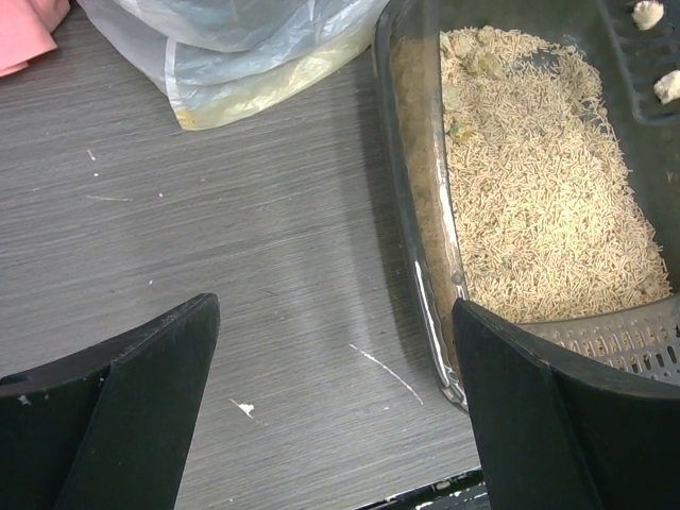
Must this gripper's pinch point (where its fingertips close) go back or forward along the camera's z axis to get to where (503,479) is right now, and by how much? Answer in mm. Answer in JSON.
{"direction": "back", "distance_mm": 47}

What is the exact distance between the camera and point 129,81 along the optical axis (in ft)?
1.169

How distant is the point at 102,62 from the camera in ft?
1.169

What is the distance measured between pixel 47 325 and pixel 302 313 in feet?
0.654

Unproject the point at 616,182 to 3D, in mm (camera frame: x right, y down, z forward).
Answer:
(255, -69, 379)

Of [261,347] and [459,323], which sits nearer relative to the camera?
[459,323]

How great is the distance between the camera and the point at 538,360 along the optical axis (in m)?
0.088

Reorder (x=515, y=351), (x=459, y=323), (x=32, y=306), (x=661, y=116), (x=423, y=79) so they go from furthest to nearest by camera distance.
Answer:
1. (x=661, y=116)
2. (x=32, y=306)
3. (x=423, y=79)
4. (x=459, y=323)
5. (x=515, y=351)

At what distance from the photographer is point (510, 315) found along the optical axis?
344 mm

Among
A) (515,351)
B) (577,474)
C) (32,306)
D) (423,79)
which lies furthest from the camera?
(32,306)

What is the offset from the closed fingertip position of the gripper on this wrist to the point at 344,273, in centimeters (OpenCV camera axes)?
(0.6, -0.3, 20.2)

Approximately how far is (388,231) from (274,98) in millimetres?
154

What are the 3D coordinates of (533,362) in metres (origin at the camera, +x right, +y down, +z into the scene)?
(0.041, 0.023, 0.088)

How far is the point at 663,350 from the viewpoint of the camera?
290 millimetres

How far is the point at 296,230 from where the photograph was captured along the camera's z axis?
13.90 inches

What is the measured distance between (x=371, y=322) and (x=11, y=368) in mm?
282

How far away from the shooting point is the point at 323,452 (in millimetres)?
330

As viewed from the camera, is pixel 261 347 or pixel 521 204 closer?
pixel 261 347

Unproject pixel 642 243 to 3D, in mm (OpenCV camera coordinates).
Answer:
(271, -12, 369)

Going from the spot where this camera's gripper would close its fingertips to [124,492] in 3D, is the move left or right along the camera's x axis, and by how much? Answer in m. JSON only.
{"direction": "left", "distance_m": 0.043}

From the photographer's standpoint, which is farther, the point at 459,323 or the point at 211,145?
the point at 211,145

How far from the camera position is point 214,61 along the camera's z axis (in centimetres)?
30.8

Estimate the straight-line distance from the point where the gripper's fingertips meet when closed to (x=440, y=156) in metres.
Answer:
0.166

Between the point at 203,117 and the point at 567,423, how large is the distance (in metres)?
0.344

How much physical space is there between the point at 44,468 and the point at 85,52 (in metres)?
0.400

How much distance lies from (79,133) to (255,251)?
179 mm

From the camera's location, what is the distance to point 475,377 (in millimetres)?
124
